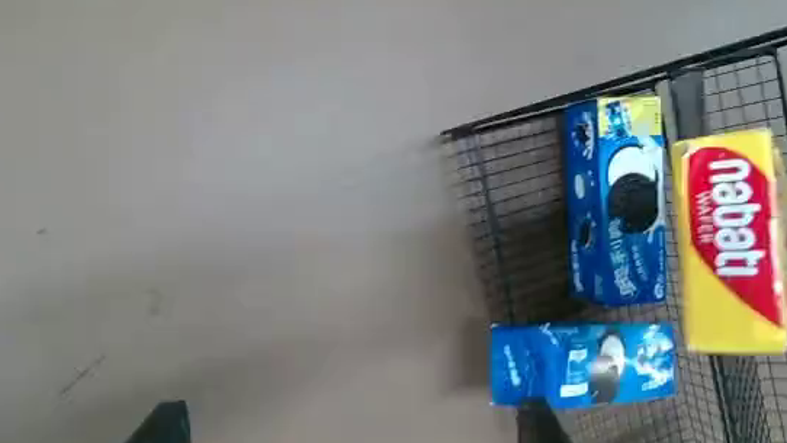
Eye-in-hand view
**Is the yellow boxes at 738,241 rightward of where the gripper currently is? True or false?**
True

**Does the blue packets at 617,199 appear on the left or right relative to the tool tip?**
Right

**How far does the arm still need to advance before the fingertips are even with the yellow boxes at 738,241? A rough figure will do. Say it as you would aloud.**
Eight centimetres

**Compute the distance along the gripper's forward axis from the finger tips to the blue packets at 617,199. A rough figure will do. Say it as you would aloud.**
Thirty-one centimetres

